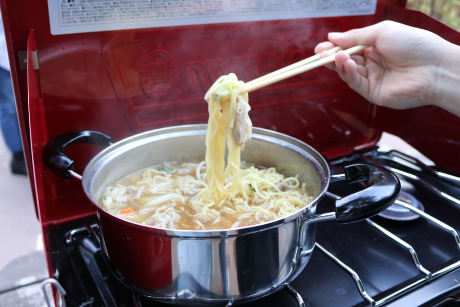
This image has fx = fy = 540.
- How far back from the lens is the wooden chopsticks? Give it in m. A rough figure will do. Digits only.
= 0.55
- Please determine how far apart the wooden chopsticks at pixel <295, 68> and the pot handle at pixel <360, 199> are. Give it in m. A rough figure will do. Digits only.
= 0.17
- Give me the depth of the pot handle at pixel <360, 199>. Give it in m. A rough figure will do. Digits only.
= 0.44
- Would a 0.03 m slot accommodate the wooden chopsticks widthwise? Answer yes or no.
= Yes.
